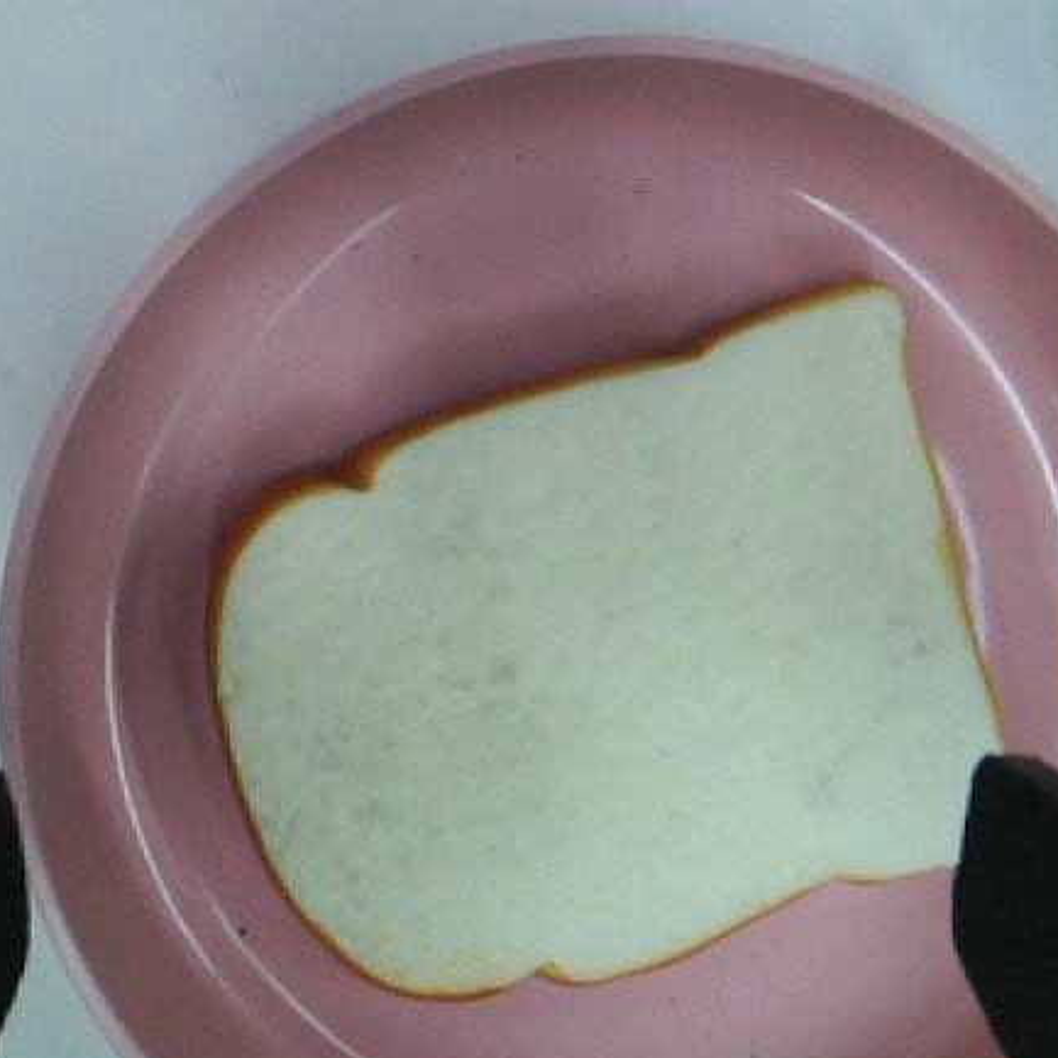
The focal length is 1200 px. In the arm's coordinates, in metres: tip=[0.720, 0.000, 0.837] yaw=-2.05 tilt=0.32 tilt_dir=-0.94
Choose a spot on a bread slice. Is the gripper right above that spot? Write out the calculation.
Bread slice: at (619, 673)
Where the gripper would land: (411, 689)
Offset right in the image: about 0.034 m
Offset up in the image: about 0.003 m
Image right, in the arm's axes = (cos(yaw), sin(yaw)) = (cos(-2.05), sin(-2.05)) = (-0.461, -0.887)
Image up, in the arm's axes = (-sin(yaw), cos(yaw)) = (0.887, -0.461)
Move = offset right * image right + offset up * image up = 0.034 * (-0.461, -0.887) + 0.003 * (0.887, -0.461) = (-0.013, -0.032) m
New position = tip + move = (0.720, 0.000) + (-0.013, -0.032) = (0.707, -0.032) m
Length of the move = sqrt((-0.013)^2 + (-0.032)^2) = 0.035 m
Lined up (within 0.02 m)? 0.035 >= 0.02, so no
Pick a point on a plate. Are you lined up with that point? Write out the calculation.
Plate: at (531, 213)
Where the gripper would land: (411, 689)
Offset right in the image: about 0.022 m
Offset up in the image: about 0.081 m
Image right, in the arm's axes = (cos(yaw), sin(yaw)) = (cos(-2.05), sin(-2.05)) = (-0.461, -0.887)
Image up, in the arm's axes = (-sin(yaw), cos(yaw)) = (0.887, -0.461)
Move = offset right * image right + offset up * image up = 0.022 * (-0.461, -0.887) + 0.081 * (0.887, -0.461) = (0.062, -0.057) m
New position = tip + move = (0.720, 0.000) + (0.062, -0.057) = (0.782, -0.057) m
Length of the move = sqrt(0.062^2 + (-0.057)^2) = 0.084 m
Lined up (within 0.02 m)? 0.084 >= 0.02, so no
